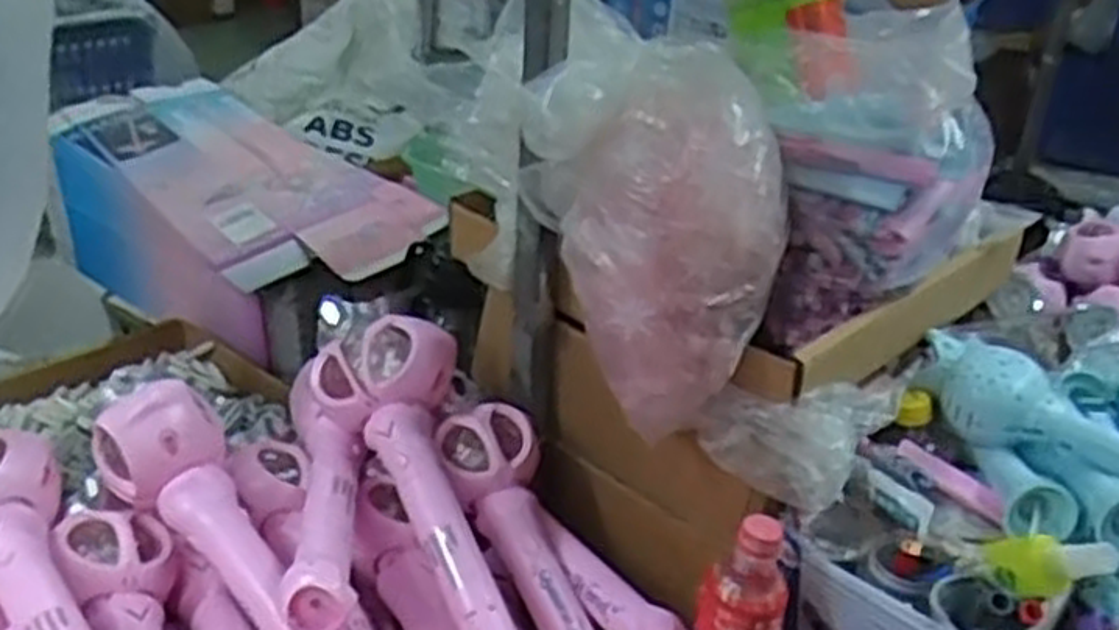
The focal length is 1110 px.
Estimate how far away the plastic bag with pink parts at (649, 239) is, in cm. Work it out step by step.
Edge pixels: (705, 43), (647, 440)
Real size ≈ 28.7 cm
Size in pixels = sqrt((705 - 647)^2 + (440 - 43)^2) = 401 px
Depth = focal length * real size / size in pixels = 1110 * 28.7 / 401 = 79.4 cm
